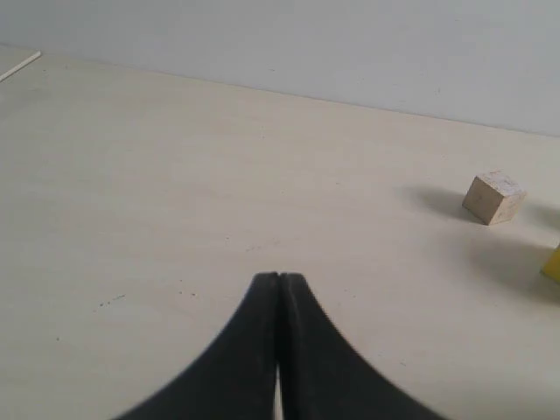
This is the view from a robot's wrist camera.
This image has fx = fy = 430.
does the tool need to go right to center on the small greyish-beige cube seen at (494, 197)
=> yep
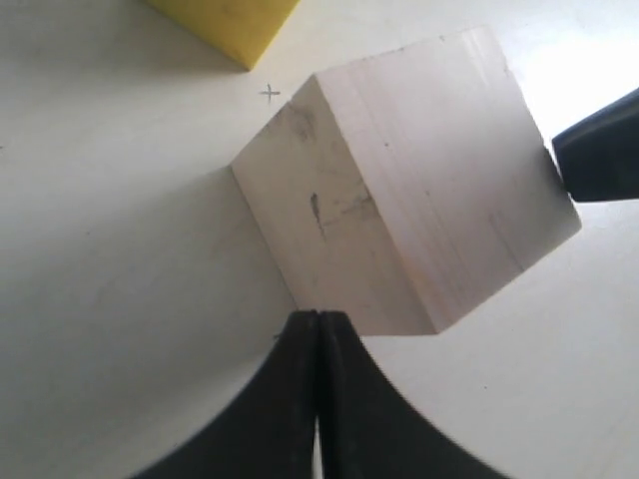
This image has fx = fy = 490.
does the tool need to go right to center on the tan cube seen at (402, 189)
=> yep
